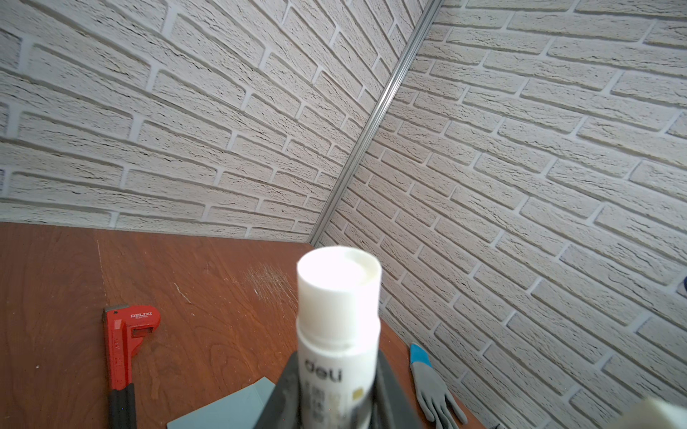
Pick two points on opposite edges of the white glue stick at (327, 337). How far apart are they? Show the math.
True size ~ 2.3 cm
Edges: (298, 337), (378, 338)
Size in the image = sqrt((378 - 298)**2 + (338 - 337)**2) = 80 px
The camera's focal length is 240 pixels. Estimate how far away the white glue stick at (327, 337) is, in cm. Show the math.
Depth = focal length * true size / size in the image = 240 * 2.3 / 80 = 6.9 cm
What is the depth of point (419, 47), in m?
0.785
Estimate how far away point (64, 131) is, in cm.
39.6
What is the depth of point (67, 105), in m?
0.384
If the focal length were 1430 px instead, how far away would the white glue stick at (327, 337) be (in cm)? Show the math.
Depth = focal length * true size / size in the image = 1430 * 2.3 / 80 = 41.1 cm
